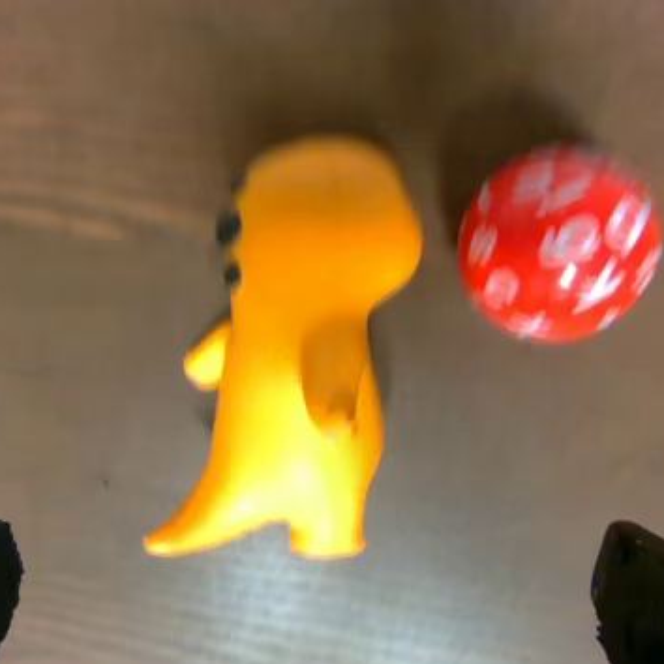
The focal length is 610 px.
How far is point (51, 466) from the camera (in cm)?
26.0
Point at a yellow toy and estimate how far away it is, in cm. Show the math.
Pixel: (321, 241)
Endpoints: (257, 525), (334, 137)
Size in pixels = √((334 − 257)² + (525 − 137)²) = 396 px
True size ≈ 12.5 cm
Depth = focal length × true size / size in pixels = 610 × 12.5 / 396 = 19.3 cm
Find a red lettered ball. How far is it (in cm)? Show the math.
Pixel: (559, 242)
Endpoints: (497, 325), (616, 168)
Size in pixels = √((616 − 497)² + (325 − 168)²) = 197 px
True size ≈ 5.9 cm
Depth = focal length × true size / size in pixels = 610 × 5.9 / 197 = 18.3 cm
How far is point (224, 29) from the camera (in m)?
0.25
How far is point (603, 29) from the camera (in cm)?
23.6
